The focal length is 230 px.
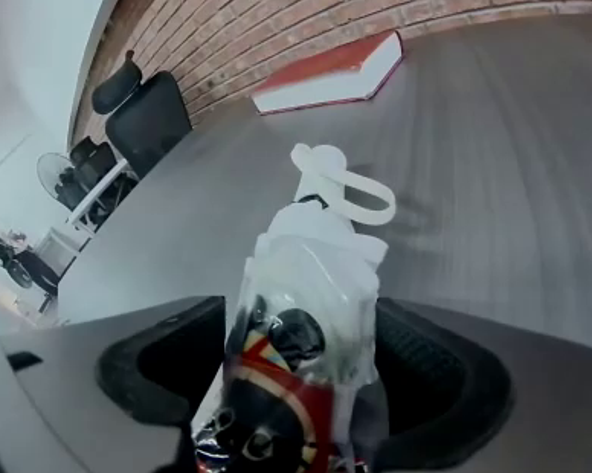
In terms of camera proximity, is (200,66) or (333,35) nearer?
(333,35)

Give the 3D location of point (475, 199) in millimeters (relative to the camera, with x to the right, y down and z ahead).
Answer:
(131, -22, 141)

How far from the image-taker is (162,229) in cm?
35.1

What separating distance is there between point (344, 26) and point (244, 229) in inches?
26.49

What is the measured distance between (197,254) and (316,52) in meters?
0.718

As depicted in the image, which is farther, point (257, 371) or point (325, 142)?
point (325, 142)

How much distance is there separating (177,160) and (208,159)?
19.1 centimetres

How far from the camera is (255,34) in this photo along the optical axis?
23.65 inches

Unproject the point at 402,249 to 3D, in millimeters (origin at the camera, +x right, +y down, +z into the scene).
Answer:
(73, 11, 154)

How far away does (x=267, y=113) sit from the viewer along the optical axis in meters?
0.446

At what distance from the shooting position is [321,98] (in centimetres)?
33.9

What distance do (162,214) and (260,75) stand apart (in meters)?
0.690

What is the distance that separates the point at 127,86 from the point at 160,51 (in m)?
0.263

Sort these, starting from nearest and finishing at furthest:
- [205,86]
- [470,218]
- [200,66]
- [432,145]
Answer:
[470,218] → [432,145] → [200,66] → [205,86]

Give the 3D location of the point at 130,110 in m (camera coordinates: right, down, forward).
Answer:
(-0.773, -0.540, 0.821)

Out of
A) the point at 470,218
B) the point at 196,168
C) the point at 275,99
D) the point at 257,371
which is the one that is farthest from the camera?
the point at 196,168

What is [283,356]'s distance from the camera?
0.083 m

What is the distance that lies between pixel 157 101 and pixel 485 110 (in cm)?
110.0

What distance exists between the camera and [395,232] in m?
0.163

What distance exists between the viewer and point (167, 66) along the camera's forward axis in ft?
2.792

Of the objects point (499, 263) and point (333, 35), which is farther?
point (333, 35)

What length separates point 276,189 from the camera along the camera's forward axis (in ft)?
0.880

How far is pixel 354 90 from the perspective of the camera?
290 mm
